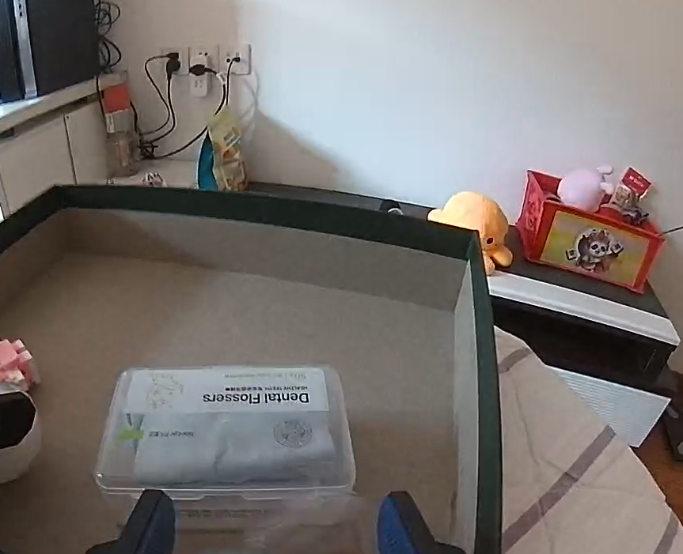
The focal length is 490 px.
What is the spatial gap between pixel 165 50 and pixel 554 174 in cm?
106.0

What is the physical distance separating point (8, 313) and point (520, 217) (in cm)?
120.1

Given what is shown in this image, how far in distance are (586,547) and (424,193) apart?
116.6 centimetres

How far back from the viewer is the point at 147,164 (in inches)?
49.27

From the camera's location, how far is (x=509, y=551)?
159 millimetres

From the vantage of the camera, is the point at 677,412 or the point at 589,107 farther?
the point at 677,412

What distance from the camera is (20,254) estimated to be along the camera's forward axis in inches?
10.37

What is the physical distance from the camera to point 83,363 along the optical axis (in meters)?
0.221

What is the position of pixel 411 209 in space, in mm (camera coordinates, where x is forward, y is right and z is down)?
(1212, 175, -173)

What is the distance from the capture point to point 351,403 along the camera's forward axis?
0.717 ft

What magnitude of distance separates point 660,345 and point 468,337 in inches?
37.69

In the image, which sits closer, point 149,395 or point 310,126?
point 149,395

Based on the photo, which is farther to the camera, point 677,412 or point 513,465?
point 677,412

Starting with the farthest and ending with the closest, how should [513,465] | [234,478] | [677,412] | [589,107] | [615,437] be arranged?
[677,412] > [589,107] > [615,437] > [513,465] > [234,478]

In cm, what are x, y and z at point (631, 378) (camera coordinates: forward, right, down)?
(96.2, 67.4, 19.2)

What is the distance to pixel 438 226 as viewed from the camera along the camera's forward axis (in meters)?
0.269

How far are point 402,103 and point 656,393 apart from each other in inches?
35.95

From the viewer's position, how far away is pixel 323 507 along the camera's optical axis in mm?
148

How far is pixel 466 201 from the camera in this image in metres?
1.000

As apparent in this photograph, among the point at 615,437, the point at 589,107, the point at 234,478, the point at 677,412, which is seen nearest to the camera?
the point at 234,478

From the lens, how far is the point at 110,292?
10.93 inches

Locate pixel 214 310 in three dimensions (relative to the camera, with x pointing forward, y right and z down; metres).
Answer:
(0.270, -0.071, 0.018)

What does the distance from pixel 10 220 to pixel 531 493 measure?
12.74 inches
